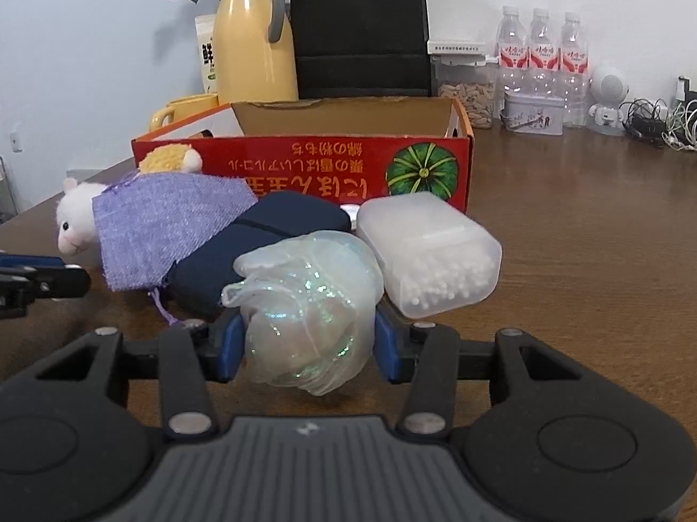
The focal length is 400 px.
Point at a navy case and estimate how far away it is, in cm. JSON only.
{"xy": [196, 281], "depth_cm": 20.7}
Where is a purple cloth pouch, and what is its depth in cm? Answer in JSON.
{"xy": [151, 221], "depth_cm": 25.4}
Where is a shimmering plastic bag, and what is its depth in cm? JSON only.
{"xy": [309, 293], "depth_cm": 12.2}
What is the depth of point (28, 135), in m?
1.286
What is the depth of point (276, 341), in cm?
11.5
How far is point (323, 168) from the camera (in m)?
0.329
